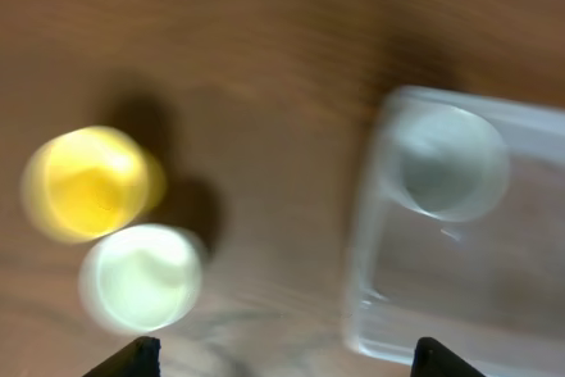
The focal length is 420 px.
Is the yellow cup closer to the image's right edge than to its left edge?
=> No
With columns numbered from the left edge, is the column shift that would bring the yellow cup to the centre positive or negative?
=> Positive
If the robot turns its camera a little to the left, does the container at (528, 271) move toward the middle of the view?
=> No
